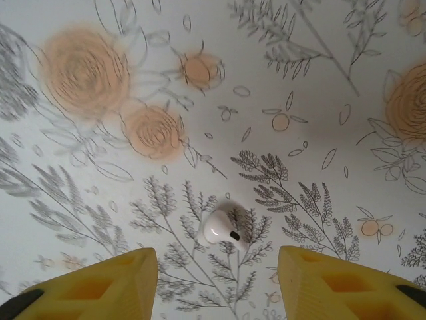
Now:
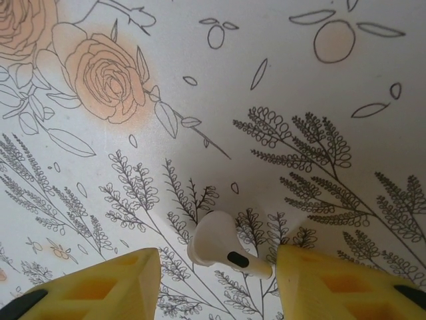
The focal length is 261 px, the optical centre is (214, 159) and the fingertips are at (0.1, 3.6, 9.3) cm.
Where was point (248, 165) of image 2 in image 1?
[236, 182]
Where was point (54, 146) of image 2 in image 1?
[97, 174]
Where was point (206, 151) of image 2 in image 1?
[212, 175]
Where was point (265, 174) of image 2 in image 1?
[246, 186]
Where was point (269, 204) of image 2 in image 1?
[247, 203]
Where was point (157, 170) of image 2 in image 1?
[178, 187]
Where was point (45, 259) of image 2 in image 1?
[52, 274]
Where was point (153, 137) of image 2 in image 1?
[179, 166]
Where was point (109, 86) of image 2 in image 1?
[155, 136]
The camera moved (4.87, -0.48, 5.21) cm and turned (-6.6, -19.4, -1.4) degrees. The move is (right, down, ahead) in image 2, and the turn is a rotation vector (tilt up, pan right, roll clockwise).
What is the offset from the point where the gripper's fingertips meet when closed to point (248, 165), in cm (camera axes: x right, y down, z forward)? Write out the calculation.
Match in image 1: (236, 182)
Lens distortion: small
Without the rotation = (236, 182) rotated by (6.6, 19.4, 1.4) degrees = (331, 154)
Shift in x = 331 - 248 = 83 px
Pixels from centre = 331 - 214 = 117 px
Depth = (focal length * move right - pixels from centre * move ahead) / shift = (261 * 4.87 - 117 * 5.21) / 83 = (1271.07 - 609.57) / 83 = 661.5 / 83 = 8.0 cm
Right of the camera = (x - centre x) * depth / focal length = (248 - 214) * 8.0 / 261 = 1.0 cm
Down from the camera = (y - centre y) * depth / focal length = (165 - 159) * 8.0 / 261 = 0.2 cm
From the fingertips = (right, down, depth) - fingertips = (1.0, 0.2, 8.0) - (0.1, 3.6, 9.3) = (0.9, -3.4, -1.3) cm
Between the fingers? no
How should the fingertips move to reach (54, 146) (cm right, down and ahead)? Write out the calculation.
Match in image 1: (97, 174)
Lens distortion: small
Without the rotation = (97, 174) rotated by (6.6, 19.4, 1.4) degrees = (192, 142)
Shift in x = 192 - 54 = 138 px
Pixels from centre = 192 - 214 = -22 px
Depth = (focal length * move right - pixels from centre * move ahead) / shift = (261 * 4.87 - (-22) * 5.21) / 138 = (1271.07 - (-114.62)) / 138 = 1385.69 / 138 = 10.0 cm
Right of the camera = (x - centre x) * depth / focal length = (54 - 214) * 10.0 / 261 = -6.1 cm
Down from the camera = (y - centre y) * depth / focal length = (146 - 159) * 10.0 / 261 = -0.5 cm
From the fingertips = (right, down, depth) - fingertips = (-6.1, -0.5, 10.0) - (0.1, 3.6, 9.3) = (-6.2, -4.1, 0.7) cm
Between the fingers? no
